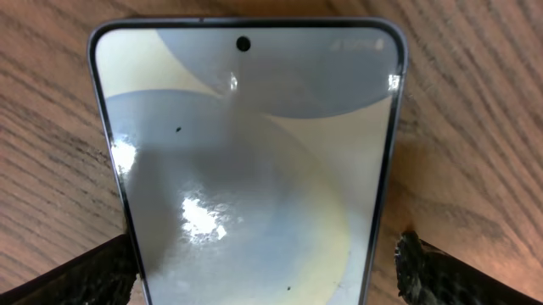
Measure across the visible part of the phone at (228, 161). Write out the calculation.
Actual span ≈ 7.9 cm
Opposite edges: (112, 162), (388, 161)
Span in the image = sqrt((388 - 112)^2 + (162 - 161)^2) = 276 px
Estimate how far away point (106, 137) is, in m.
0.08
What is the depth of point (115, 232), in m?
0.10
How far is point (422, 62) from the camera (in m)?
0.07
